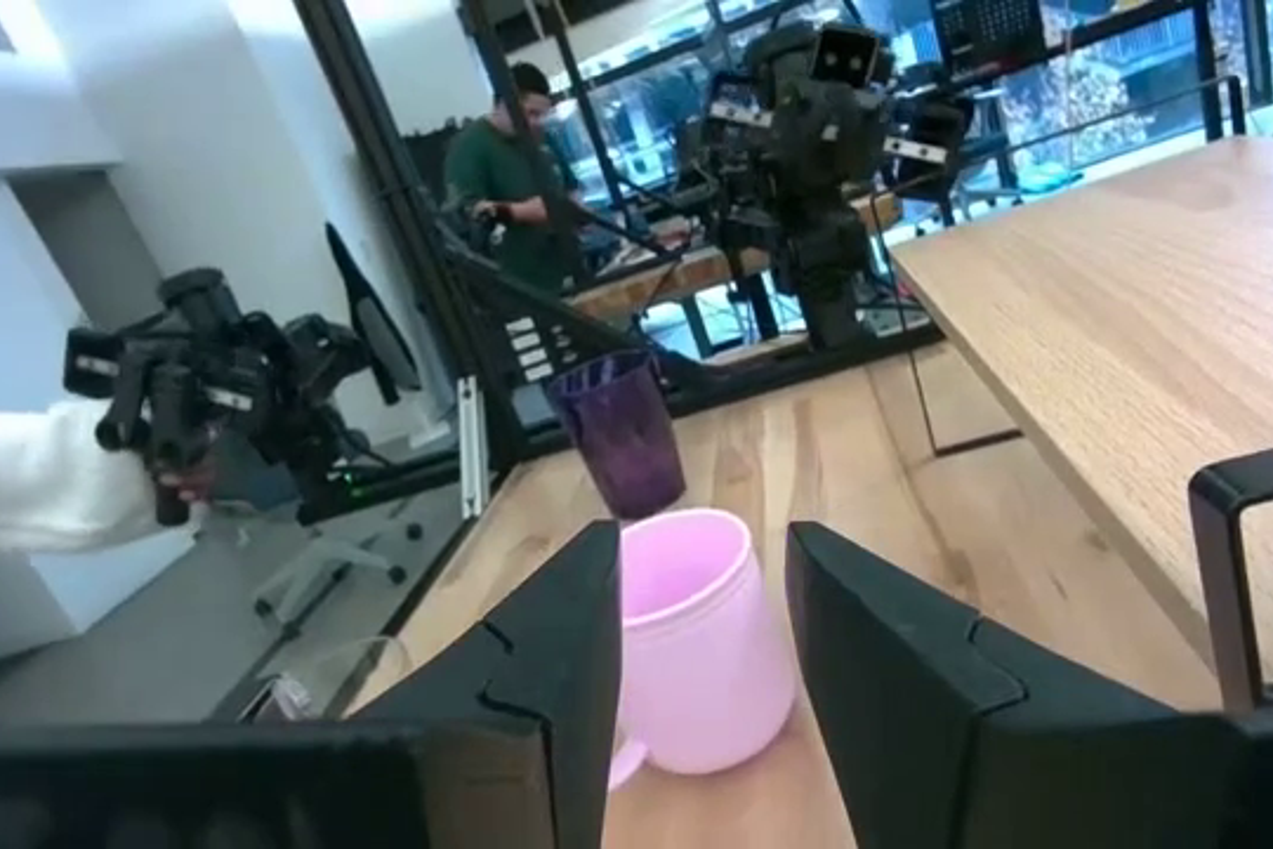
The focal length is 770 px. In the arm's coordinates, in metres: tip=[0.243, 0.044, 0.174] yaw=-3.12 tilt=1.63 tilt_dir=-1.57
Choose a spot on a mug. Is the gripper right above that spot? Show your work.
Mug: pixel (689, 626)
Where the gripper would land: (809, 794)
Offset right in the picture ≈ -0.033 m
Offset up in the picture ≈ 0.162 m
Picture right, in the arm's axes = (cos(yaw), sin(yaw)) = (cos(-3.12), sin(-3.12)) = (-1.000, -0.022)
Picture up, in the arm's axes = (-sin(yaw), cos(yaw)) = (0.022, -1.000)
Move = offset right × picture right + offset up × picture up = -0.033 × (-1.000, -0.022) + 0.162 × (0.022, -1.000) = (0.037, -0.161) m
Goal = tip + move = (0.243, 0.044) + (0.037, -0.161) = (0.280, -0.117) m
Length of the move = √(0.037² + (-0.161)²) = 0.165 m
Lined up (within 0.02 m)? 0.165 ≥ 0.02, so no
